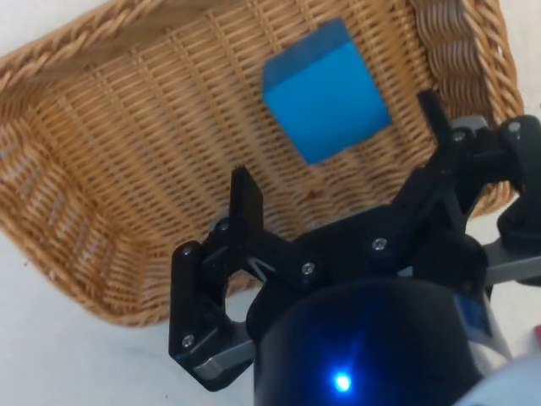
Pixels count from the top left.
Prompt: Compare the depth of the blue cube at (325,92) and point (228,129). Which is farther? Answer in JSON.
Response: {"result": "point (228,129)"}

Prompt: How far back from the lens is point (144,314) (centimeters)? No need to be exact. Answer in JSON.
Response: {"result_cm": 36}

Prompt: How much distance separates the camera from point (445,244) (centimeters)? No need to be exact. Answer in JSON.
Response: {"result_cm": 14}

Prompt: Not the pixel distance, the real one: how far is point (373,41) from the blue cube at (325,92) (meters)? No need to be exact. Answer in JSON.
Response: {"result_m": 0.07}

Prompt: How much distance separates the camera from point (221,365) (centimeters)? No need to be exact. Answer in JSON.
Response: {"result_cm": 16}

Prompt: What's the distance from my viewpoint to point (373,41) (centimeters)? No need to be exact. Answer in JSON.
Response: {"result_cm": 30}

